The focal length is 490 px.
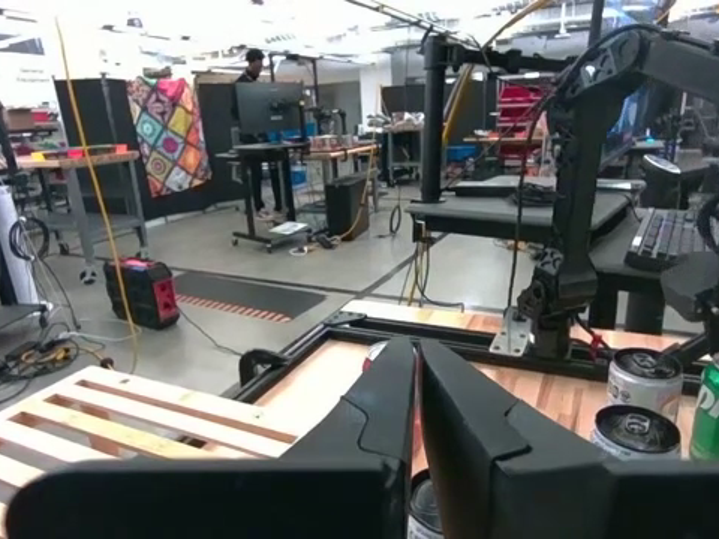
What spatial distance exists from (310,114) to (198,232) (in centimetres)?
175.2

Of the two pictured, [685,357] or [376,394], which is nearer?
[376,394]

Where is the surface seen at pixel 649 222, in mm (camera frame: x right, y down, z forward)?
(679, -110, 1114)

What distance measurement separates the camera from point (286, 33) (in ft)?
17.516

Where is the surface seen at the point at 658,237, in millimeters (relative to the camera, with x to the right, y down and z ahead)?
(634, -68, 1007)

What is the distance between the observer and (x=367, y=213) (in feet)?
16.734

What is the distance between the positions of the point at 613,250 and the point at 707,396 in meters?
0.593

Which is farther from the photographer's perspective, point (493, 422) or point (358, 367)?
point (358, 367)

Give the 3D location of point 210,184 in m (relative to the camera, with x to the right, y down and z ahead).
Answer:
(-1.811, -1.029, 5.955)

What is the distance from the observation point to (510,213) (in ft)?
3.605

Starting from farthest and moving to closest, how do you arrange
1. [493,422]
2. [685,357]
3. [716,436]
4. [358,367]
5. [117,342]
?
[117,342] > [358,367] > [685,357] > [716,436] > [493,422]

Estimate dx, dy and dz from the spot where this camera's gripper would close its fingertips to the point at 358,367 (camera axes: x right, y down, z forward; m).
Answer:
(-0.014, 0.131, 0.639)

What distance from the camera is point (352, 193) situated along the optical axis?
187.71 inches

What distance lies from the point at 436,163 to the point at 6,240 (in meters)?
2.964

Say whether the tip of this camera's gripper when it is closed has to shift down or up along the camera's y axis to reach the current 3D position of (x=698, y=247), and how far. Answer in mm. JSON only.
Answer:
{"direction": "up", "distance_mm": 63}

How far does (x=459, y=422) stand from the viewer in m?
0.071

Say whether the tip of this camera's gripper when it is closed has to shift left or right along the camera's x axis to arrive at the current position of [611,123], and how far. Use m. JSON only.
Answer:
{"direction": "right", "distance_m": 0.292}

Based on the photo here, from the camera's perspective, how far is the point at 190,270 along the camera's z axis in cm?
410.5

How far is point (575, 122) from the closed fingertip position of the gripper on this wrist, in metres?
0.567

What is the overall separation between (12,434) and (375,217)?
201.46 inches

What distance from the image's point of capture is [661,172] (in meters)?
1.587

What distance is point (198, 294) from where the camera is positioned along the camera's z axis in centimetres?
355.2

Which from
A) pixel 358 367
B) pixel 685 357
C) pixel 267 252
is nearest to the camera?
pixel 685 357

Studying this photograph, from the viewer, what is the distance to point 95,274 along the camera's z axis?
3.957m

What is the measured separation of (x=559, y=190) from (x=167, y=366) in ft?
7.851

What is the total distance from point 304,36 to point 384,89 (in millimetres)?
1031

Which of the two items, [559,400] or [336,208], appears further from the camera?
[336,208]
